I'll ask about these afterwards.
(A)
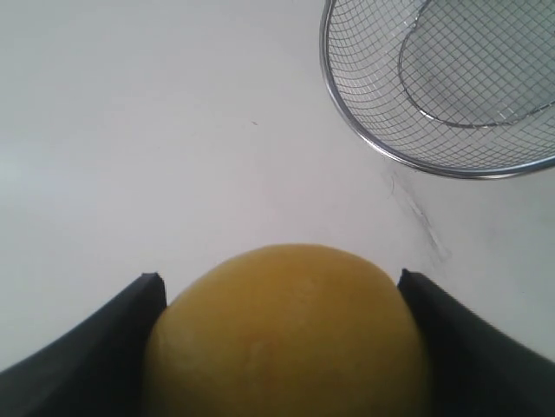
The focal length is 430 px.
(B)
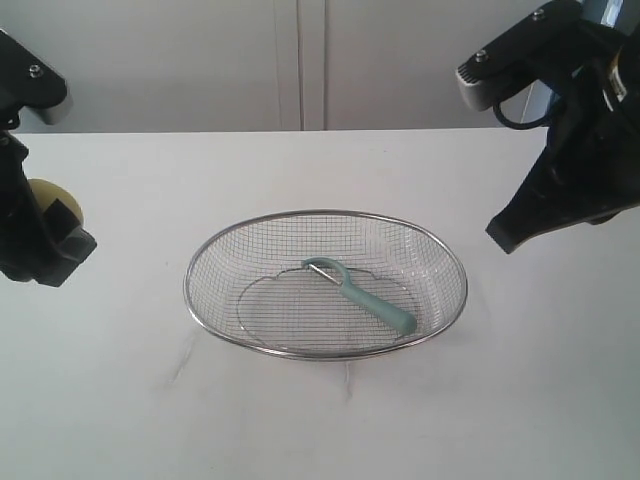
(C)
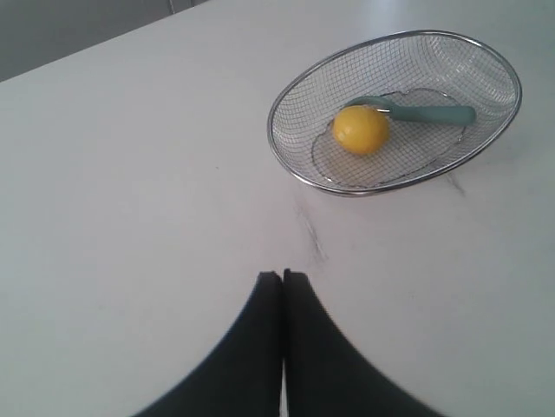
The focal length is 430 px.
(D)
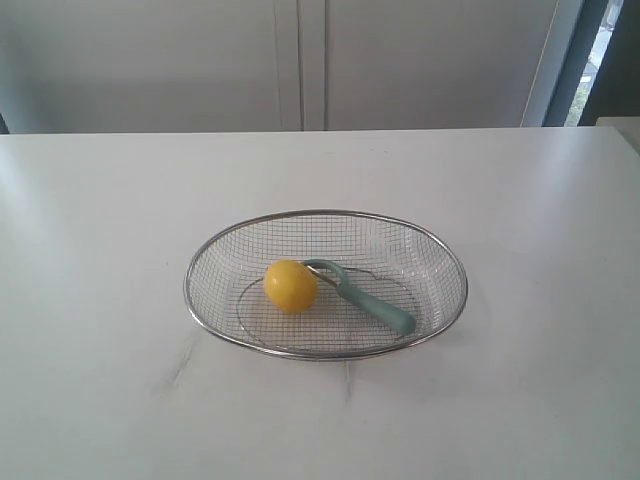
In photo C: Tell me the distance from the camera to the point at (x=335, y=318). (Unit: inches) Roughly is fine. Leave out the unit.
16
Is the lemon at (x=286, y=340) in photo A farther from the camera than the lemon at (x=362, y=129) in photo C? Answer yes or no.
no
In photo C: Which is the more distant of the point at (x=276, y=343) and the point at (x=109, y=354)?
point at (x=109, y=354)
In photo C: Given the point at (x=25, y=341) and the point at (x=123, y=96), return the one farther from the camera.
point at (x=123, y=96)
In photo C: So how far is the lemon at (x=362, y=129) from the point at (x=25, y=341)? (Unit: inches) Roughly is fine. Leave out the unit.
16
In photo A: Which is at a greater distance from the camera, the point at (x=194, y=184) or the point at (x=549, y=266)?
point at (x=194, y=184)
